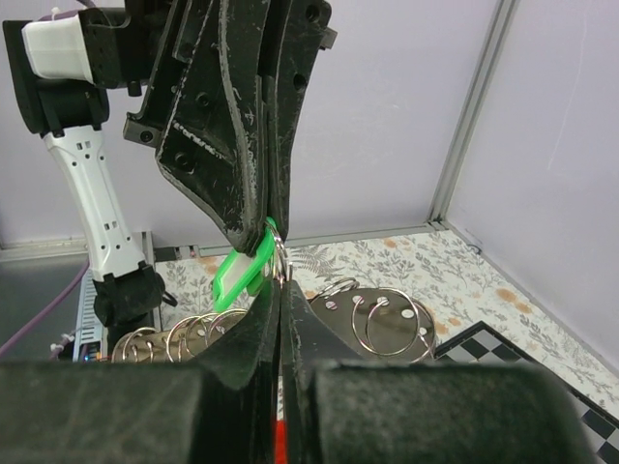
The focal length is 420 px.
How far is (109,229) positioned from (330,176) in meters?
0.550

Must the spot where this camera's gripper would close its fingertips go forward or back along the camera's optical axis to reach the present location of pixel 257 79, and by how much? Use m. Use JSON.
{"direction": "forward", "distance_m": 0.022}

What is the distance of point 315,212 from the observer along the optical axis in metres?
1.004

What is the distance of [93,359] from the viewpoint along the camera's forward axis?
597 millimetres

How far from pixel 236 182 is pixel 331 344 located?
9.8cm

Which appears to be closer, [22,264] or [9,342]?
[9,342]

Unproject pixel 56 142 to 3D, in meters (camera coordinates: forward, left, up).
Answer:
(0.471, 0.297, 0.105)

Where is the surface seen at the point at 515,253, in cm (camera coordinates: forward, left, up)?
(91.9, -44.0, -4.7)

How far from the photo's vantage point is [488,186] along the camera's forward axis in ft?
3.181

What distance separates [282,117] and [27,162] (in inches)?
28.80

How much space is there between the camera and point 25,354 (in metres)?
0.582

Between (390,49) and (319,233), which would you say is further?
(319,233)

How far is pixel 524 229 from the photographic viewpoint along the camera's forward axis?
89.2 cm

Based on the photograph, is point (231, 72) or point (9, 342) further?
point (9, 342)

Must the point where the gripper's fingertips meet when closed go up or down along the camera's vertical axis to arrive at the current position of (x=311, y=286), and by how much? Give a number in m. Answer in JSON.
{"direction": "down", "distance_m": 0.084}

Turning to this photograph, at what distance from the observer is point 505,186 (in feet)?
3.042

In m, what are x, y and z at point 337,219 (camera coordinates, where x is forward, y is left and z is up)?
(1.039, -0.066, 0.029)

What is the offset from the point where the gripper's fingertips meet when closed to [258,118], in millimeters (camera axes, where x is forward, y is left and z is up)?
(19, 10, 66)

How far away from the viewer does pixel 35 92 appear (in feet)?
1.465

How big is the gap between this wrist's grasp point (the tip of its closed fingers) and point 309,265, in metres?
0.706

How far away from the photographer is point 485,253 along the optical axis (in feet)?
3.260

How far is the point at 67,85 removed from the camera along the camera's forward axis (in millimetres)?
466

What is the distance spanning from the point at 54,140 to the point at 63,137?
10mm

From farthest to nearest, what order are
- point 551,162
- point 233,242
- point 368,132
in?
1. point 368,132
2. point 551,162
3. point 233,242

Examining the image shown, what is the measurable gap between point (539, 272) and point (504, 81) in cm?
40.2

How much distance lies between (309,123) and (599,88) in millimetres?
507

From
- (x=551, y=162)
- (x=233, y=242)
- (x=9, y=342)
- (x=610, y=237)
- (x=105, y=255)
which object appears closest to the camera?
(x=233, y=242)
